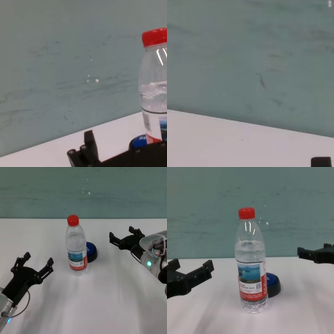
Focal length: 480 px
1. Find the depth of pixel (247, 81).
about 49 cm
2. Give me the depth of pixel (226, 105).
about 52 cm
3. Looking at this photo, what's the depth of pixel (181, 13)?
about 50 cm
